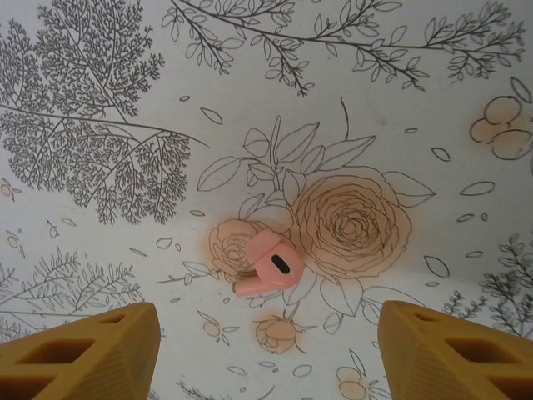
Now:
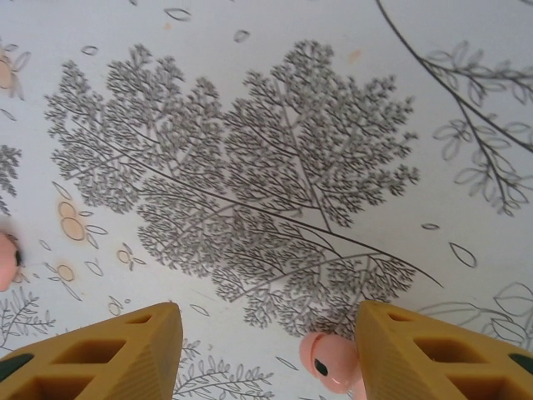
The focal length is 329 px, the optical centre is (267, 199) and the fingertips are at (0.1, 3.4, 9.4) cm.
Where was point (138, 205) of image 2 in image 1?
[2, 140]
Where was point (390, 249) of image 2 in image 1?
[167, 125]
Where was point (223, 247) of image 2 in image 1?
[66, 158]
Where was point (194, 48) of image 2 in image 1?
out of view
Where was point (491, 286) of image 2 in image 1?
[238, 136]
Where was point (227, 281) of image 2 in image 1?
[78, 188]
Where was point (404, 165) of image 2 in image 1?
[152, 53]
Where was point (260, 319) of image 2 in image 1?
[108, 216]
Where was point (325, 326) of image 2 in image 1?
[150, 207]
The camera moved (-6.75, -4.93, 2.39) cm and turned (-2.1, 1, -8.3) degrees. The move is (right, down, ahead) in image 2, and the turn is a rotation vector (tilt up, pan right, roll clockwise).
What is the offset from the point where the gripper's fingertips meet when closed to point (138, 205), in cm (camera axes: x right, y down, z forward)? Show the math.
In image 1: (2, 140)
Lens distortion: small
Without the rotation = (2, 140) rotated by (2.1, -1, 8.3) degrees = (2, 87)
Disparity in x = 2 − 138 = -136 px
Pixels from centre = 2 − 267 = -265 px
Depth = (focal length × move right − pixels from centre × move ahead) / disparity = (329 × (-6.75) − (-265) × 2.39) / (-136) = (-2220.75 − (-633.35)) / (-136) = -1587.4 / (-136) = 11.7 cm
Right of the camera = (x − centre x) × depth / focal length = (138 − 267) × 11.7 / 329 = -4.6 cm
Down from the camera = (y − centre y) × depth / focal length = (205 − 199) × 11.7 / 329 = 0.2 cm
From the fingertips = (right, down, depth) − fingertips = (-4.6, 0.2, 11.7) − (0.1, 3.4, 9.4) = (-4.7, -3.2, 2.3) cm
Is that point where the fingertips would close? no
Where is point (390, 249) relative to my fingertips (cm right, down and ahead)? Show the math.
In image 1: (167, 125)
Lens distortion: small
Without the rotation = (167, 125) rotated by (2.1, -1, 8.3) degrees = (173, 97)
Disparity in x = 173 − 390 = -217 px
Pixels from centre = 173 − 267 = -94 px
Depth = (focal length × move right − pixels from centre × move ahead) / disparity = (329 × (-6.75) − (-94) × 2.39) / (-217) = (-2220.75 − (-224.66)) / (-217) = -1996.09 / (-217) = 9.2 cm
Right of the camera = (x − centre x) × depth / focal length = (390 − 267) × 9.2 / 329 = 3.4 cm
Down from the camera = (y − centre y) × depth / focal length = (249 − 199) × 9.2 / 329 = 1.4 cm
From the fingertips = (right, down, depth) − fingertips = (3.4, 1.4, 9.2) − (0.1, 3.4, 9.4) = (3.3, -2.0, -0.2) cm
Is that point where the fingertips would close? no
